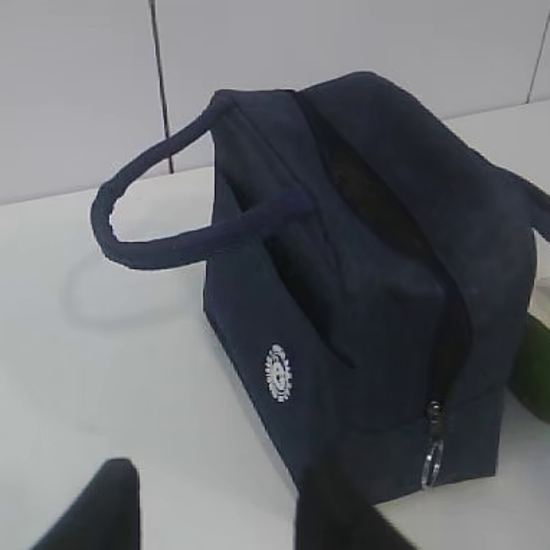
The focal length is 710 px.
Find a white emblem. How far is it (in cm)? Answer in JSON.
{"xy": [278, 370], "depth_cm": 42.8}
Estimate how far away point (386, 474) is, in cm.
40.5
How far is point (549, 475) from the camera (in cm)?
44.9
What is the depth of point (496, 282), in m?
0.34
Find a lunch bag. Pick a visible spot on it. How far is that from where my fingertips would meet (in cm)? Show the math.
Where the fingertips would meet: at (219, 531), depth ≈ 12.0 cm
Lunch bag: at (367, 248), depth ≈ 34.2 cm
Ahead = object depth − fingertip depth = 34.2 − 12.0 = 22.2 cm
Right of the fingertips ≈ 7.7 cm
Down from the fingertips ≈ -7.1 cm
Straight-line distance = √(ahead² + right² + down²) = √(22.2² + 7.7² + (-7.1)²) = 24.5 cm
